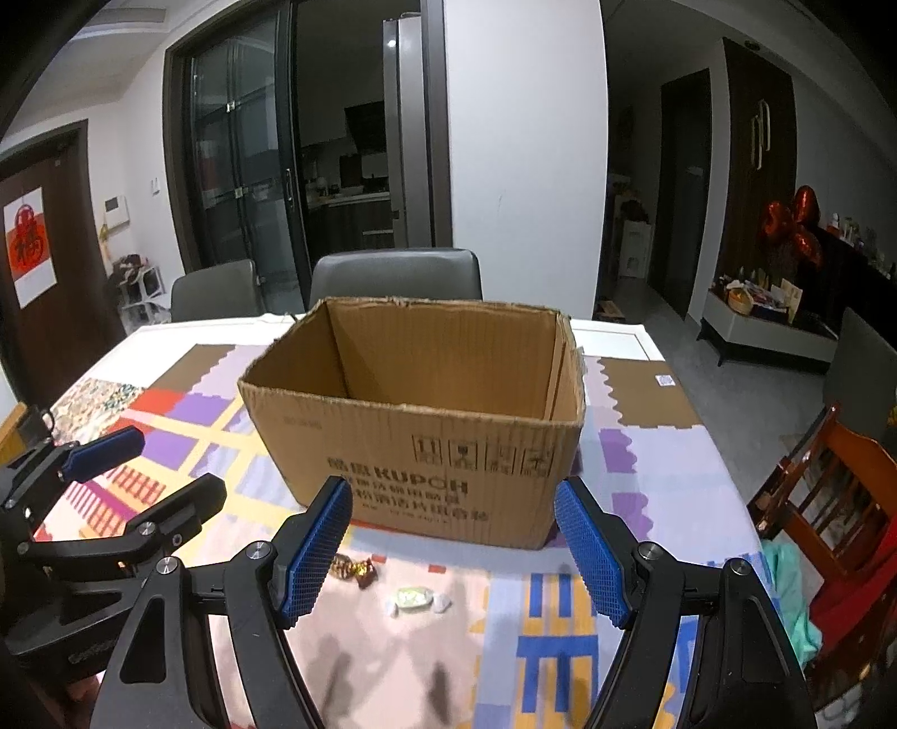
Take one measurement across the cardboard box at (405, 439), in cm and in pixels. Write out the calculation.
Physical size ≈ 20.0 cm
Opposite edges: (395, 528), (423, 300)
Size in pixels = sqrt((423 - 395)^2 + (528 - 300)^2) = 230 px
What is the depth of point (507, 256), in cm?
127.8
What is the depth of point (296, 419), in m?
0.211
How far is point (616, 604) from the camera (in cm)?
6.6
